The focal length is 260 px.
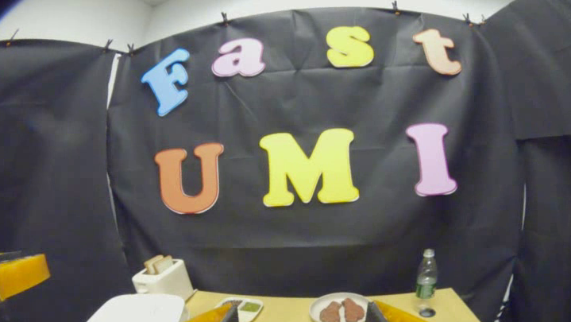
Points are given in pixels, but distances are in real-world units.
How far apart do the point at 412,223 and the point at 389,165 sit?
25.7cm

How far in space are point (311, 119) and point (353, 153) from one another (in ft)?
0.727

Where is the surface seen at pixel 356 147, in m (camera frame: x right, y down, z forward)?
(0.267, -0.064, 0.938)

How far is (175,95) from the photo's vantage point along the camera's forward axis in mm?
1041

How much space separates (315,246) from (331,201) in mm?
197

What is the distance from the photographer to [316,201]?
925 mm

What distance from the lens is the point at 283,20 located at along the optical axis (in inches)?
41.40

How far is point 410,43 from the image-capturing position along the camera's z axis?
96.2cm

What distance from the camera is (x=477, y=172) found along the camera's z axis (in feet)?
2.645

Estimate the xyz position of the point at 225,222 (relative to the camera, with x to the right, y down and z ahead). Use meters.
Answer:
(-0.239, 0.263, 0.947)

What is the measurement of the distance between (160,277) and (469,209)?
116.8 cm

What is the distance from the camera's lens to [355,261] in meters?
0.845

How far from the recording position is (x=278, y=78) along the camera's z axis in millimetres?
1015

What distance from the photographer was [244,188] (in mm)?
962

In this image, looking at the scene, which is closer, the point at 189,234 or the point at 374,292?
the point at 374,292

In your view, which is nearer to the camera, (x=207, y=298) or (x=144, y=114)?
(x=207, y=298)

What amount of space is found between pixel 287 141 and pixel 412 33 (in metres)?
0.867

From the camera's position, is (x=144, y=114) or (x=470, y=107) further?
(x=144, y=114)

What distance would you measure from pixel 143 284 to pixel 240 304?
1.124 feet

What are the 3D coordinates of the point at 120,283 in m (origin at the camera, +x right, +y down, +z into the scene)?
(-0.767, 0.569, 0.841)

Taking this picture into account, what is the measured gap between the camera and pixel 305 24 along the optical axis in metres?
1.037
